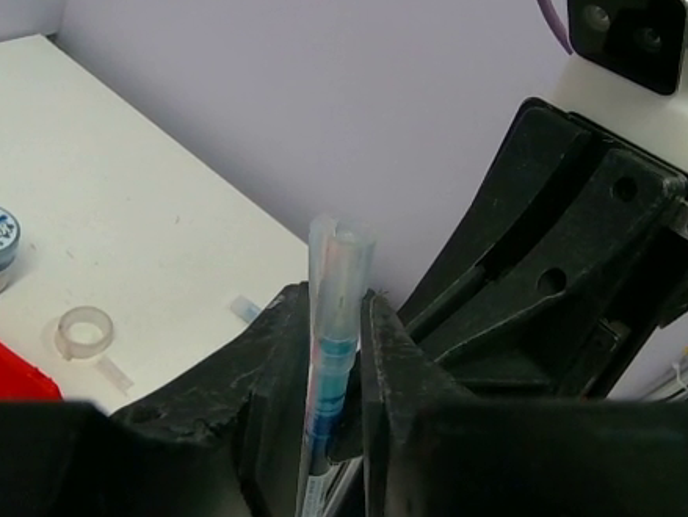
Q1. Please report the distance between the lens and point (135, 91). Measure in inches. Use a full sentence.
A1. From the lens, point (135, 91) is about 36.7 inches away.

Q2. Report the depth value at point (483, 224). Measure in inches. Use a full sentence.
A2. From where the picture was taken, point (483, 224) is about 7.6 inches away.

Q3. is point (541, 235) further away than 3.1 inches from cam
A3. yep

Q4. Point (275, 25): more than 50 inches from the lens or not?
A4. nope

Q5. Under 50 inches from the camera, point (398, 271)?
A5. yep

